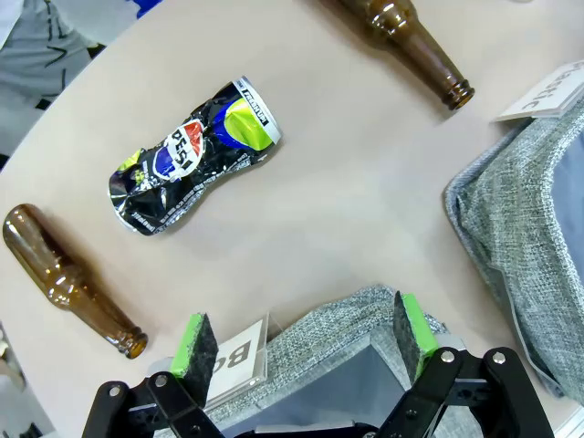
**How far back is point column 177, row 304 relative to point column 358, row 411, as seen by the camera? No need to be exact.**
~4 cm

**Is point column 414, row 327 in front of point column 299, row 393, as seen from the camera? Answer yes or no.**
yes

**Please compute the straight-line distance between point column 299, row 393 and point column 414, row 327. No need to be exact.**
~15 cm

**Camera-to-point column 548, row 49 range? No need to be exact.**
~22 cm

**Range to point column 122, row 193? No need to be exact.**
~21 cm

